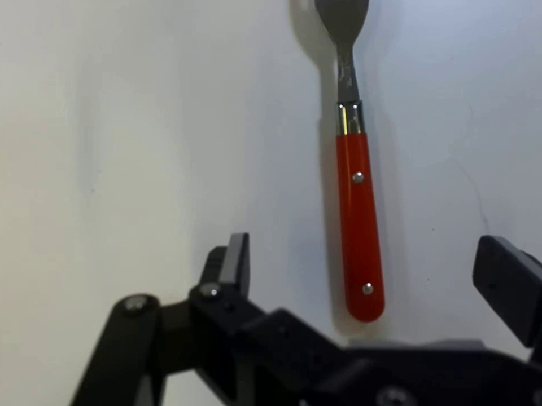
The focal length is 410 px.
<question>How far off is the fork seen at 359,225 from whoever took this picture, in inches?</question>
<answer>I'd estimate 7.4 in.</answer>
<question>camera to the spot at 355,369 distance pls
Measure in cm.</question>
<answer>7.9 cm.</answer>
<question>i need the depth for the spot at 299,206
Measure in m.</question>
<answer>It's roughly 0.198 m from the lens.</answer>
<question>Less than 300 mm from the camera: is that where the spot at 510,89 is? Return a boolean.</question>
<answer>true</answer>
